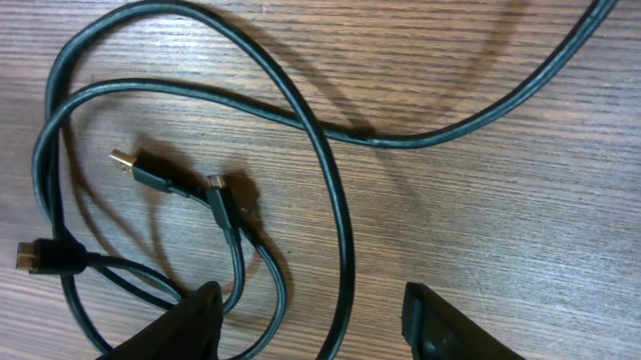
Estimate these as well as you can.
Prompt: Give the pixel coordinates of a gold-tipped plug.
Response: x=130, y=163

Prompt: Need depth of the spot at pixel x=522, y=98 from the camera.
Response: 11.8 centimeters

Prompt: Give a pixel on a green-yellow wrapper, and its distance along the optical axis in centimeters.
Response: no green-yellow wrapper in this image

